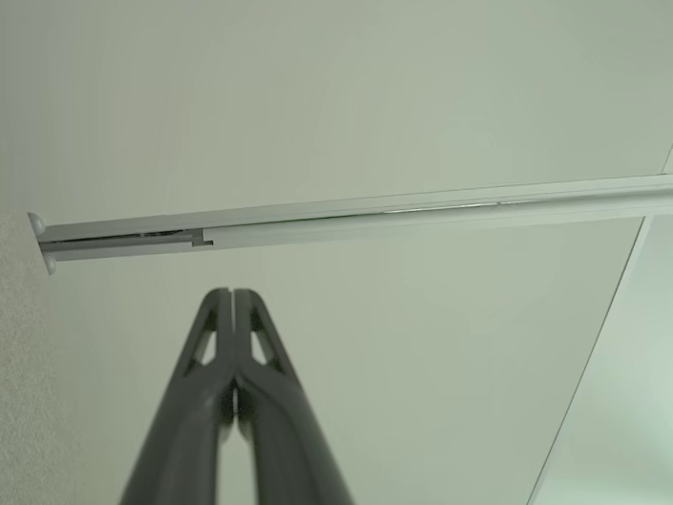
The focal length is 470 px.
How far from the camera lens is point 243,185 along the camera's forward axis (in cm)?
72.4

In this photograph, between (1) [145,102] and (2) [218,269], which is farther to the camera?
(2) [218,269]

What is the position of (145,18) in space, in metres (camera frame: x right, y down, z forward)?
(-0.246, -0.307, 0.580)

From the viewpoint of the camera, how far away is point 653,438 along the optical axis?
126.6 centimetres

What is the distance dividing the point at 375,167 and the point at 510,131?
0.708ft

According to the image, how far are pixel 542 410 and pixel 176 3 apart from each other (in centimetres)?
110.0

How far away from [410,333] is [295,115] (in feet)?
1.574

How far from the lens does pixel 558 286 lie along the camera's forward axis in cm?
96.9

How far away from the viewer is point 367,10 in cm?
65.5

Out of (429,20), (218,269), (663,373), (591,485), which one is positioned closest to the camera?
(429,20)

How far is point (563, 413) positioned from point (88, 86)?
1184 mm

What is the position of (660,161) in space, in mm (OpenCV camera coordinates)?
(537, -152, 892)

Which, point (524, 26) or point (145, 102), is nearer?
point (145, 102)

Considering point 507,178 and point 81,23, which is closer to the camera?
point 81,23

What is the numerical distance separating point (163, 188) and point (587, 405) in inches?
40.82

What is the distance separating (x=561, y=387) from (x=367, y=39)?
33.97 inches

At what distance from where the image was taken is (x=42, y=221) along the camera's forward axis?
2.142ft

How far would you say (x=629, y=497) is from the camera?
54.51 inches

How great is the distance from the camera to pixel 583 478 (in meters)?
1.294

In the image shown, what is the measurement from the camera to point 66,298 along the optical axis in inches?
28.66

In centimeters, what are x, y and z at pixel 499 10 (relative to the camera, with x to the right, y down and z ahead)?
(22.1, -33.5, 70.3)

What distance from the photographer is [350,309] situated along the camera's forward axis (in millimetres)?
885

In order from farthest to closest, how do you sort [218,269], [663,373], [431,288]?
1. [663,373]
2. [431,288]
3. [218,269]
